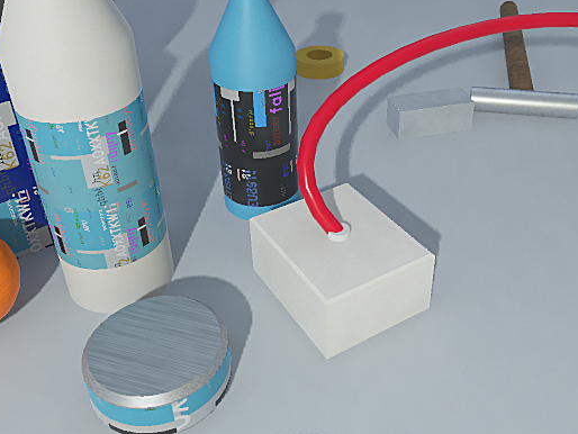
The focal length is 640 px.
Operator: Would you say the hammer at (522, 84) sits under 1000mm away from the camera?
Robot: yes
Operator: nearer the camera? point (535, 202) or the bottle at (254, 98)
Robot: That would be the bottle at (254, 98).
Operator: Check which of point (321, 280) and point (214, 62) is farther from the camera.
Robot: Point (214, 62), I'd say.
Operator: camera to point (358, 78) distance pls
Robot: About 435mm from the camera.
Operator: Between point (396, 202) and the hammer at (522, 84), what's the distance?
Robot: About 236mm, straight-line.
Operator: What's the range from the camera to point (396, 202)?
Robot: Somewhere near 547mm.
